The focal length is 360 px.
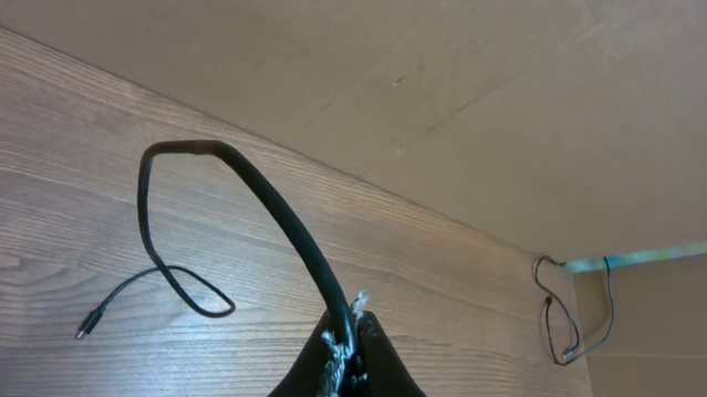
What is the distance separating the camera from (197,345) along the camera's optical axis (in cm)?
43.3

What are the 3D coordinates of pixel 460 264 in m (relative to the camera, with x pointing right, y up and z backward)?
(0.224, -0.139, -0.749)

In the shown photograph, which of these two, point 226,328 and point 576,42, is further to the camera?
point 226,328

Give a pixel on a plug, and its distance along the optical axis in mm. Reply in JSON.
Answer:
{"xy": [86, 328], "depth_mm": 380}

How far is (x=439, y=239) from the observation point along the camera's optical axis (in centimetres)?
73.7

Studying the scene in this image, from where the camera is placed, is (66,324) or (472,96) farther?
(472,96)

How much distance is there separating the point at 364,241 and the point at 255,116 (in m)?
0.273

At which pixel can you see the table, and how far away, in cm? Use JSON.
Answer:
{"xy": [420, 277], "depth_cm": 67.4}

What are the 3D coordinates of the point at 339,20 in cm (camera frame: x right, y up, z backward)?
(-1.5, 19.0, -38.2)

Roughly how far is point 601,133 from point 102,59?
67.6 centimetres

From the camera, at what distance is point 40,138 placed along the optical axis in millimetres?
412

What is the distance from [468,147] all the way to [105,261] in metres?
0.508

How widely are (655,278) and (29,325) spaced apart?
1154 millimetres

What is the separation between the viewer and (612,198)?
25.39 inches

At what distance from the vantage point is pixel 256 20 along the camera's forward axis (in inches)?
15.42

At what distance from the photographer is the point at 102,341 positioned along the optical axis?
1.259 feet

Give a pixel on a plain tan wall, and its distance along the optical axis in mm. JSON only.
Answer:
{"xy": [443, 77], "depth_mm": 438}

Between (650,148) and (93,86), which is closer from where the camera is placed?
(93,86)

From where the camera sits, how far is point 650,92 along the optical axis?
1.393 feet

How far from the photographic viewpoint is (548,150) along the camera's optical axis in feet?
1.780
